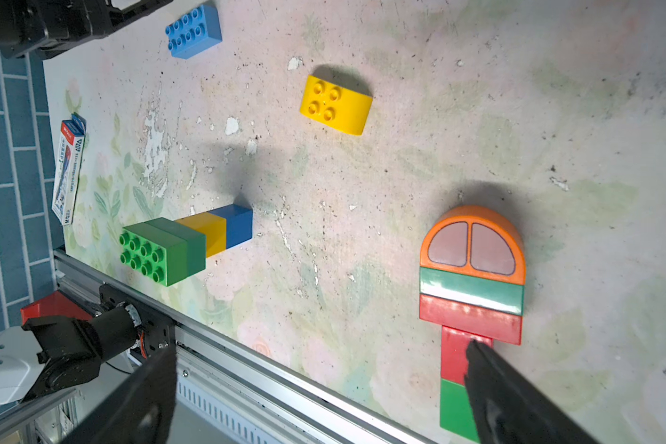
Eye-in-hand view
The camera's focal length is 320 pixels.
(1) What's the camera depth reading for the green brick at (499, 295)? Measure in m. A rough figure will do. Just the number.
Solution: 0.20
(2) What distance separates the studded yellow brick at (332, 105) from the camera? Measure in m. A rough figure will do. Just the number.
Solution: 0.26
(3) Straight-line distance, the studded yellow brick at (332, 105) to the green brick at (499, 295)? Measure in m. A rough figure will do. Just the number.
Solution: 0.17
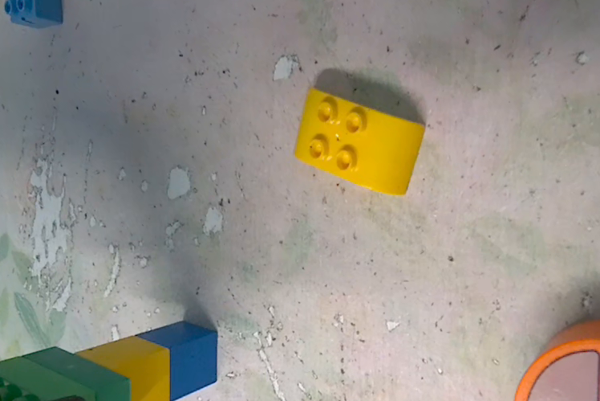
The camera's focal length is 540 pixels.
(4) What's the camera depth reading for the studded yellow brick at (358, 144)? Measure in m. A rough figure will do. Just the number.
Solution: 0.24
